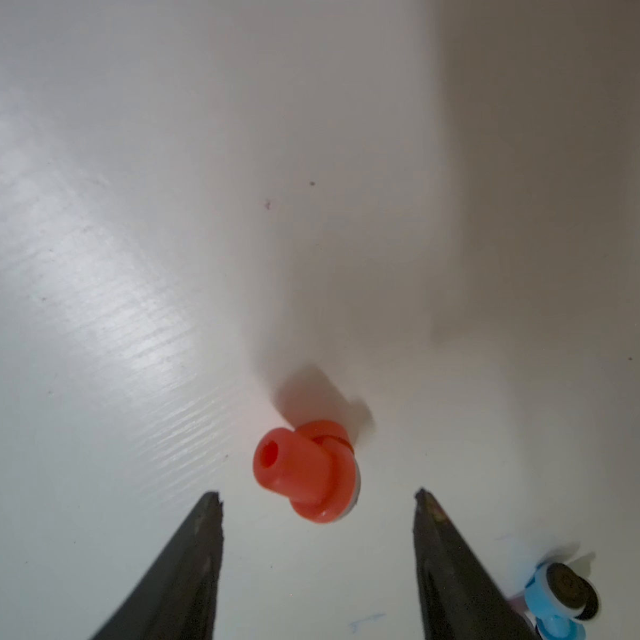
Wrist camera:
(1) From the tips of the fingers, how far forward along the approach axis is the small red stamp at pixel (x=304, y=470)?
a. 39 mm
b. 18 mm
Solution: b
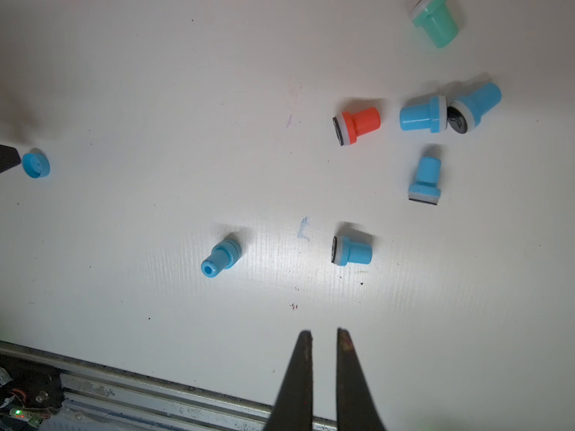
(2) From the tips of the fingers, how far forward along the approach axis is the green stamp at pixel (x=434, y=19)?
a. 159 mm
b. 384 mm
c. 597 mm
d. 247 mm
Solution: a
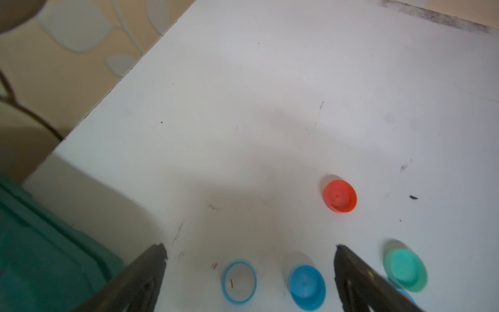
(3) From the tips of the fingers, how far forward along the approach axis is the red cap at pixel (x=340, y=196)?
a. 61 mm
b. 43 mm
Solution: a
